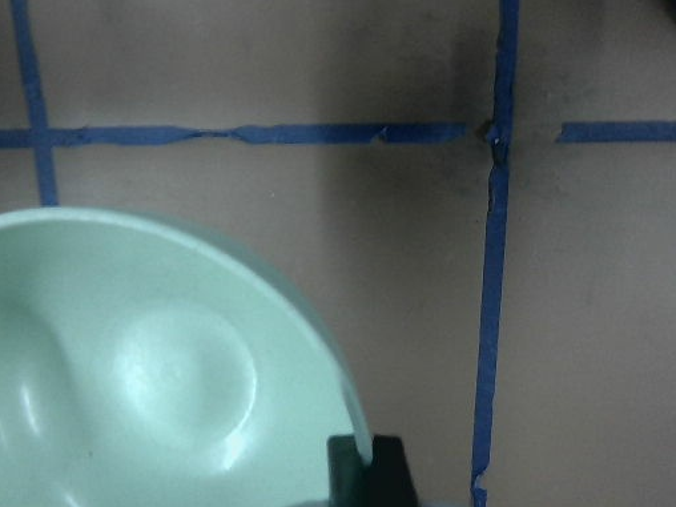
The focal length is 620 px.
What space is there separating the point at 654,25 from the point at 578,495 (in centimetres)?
25.5

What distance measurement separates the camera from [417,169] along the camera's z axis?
31.2 cm

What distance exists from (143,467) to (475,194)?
20.0cm

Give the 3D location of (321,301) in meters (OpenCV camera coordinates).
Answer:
(-0.009, 0.026, 0.333)

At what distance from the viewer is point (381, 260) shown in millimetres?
325

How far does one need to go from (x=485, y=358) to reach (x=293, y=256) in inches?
4.66

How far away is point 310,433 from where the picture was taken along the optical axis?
0.187 m

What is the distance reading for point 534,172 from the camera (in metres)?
0.309

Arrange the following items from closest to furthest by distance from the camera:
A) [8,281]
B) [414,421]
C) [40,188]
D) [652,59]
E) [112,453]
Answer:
[8,281]
[112,453]
[652,59]
[40,188]
[414,421]

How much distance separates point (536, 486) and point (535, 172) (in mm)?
182

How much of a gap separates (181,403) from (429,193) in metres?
0.167

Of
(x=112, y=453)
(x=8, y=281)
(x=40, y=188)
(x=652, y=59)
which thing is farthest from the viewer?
(x=40, y=188)

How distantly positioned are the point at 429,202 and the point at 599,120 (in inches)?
3.55

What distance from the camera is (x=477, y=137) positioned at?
0.306 metres

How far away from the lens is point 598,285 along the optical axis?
322mm

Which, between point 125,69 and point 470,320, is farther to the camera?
point 470,320

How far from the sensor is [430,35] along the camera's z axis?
0.294 metres

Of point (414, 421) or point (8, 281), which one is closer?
point (8, 281)

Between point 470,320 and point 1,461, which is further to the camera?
point 470,320

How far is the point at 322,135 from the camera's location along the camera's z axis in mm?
310

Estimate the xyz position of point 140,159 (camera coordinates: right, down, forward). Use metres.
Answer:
(-0.103, -0.049, 0.318)

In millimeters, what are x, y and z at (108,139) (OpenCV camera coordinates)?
(-119, -59, 316)

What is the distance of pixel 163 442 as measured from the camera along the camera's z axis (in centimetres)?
21.0
